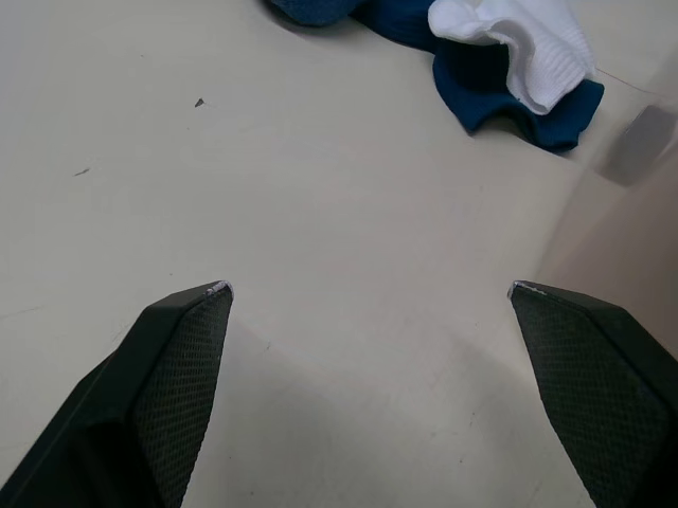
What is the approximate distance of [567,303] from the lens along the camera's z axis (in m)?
0.080

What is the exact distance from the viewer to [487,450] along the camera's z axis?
0.393ft

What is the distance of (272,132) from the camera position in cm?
18.2

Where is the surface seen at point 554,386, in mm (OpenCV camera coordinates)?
(44, 27, 84)

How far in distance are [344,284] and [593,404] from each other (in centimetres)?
8.8

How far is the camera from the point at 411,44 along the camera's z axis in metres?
0.248

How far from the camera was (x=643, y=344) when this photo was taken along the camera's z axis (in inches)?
2.61

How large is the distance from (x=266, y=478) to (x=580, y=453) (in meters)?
0.073

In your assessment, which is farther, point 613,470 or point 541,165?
point 541,165

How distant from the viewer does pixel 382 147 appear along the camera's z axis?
0.190 meters

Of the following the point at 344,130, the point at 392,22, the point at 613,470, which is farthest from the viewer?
the point at 392,22

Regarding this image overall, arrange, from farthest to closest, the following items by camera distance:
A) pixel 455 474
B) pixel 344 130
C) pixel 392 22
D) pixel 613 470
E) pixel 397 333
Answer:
1. pixel 392 22
2. pixel 344 130
3. pixel 397 333
4. pixel 455 474
5. pixel 613 470

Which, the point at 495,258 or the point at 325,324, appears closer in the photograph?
the point at 325,324

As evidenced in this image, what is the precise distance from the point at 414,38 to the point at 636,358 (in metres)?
0.236

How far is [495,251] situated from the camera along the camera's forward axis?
167mm

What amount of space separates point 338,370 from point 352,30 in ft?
0.674

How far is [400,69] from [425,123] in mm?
45

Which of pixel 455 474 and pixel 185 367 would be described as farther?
pixel 455 474

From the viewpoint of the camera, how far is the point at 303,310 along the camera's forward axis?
0.138 meters

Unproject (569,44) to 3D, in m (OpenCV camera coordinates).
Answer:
(0.136, -0.123, 0.240)

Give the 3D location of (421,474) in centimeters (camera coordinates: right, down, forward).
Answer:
(2.3, 6.2, 11.5)

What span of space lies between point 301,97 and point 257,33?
0.058m

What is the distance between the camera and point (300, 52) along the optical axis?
0.727ft
